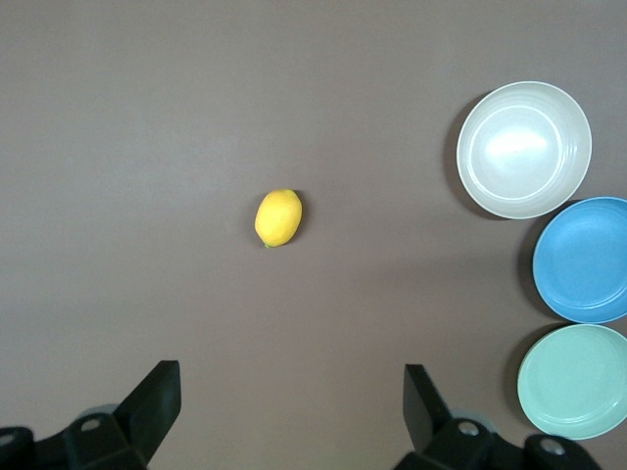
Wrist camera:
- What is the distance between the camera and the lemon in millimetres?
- 536 millimeters.
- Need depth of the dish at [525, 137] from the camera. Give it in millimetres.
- 565 millimeters.
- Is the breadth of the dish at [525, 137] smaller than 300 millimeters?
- Yes.
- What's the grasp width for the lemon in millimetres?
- 65 millimeters.
